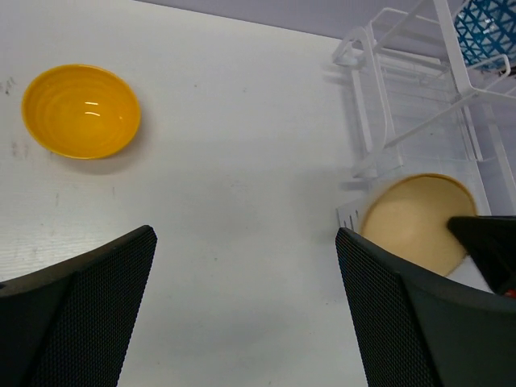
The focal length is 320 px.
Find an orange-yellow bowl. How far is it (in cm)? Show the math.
Pixel: (81, 111)
Edge pixels: (81, 64), (81, 159)
Size in pixels = 159 - 64 = 95 px
True size ~ 12.0 cm
Depth = focal length * true size / size in pixels = 320 * 12.0 / 95 = 40.4 cm
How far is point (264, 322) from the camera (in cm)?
43.6
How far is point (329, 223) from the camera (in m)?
0.516
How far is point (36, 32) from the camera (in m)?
0.424
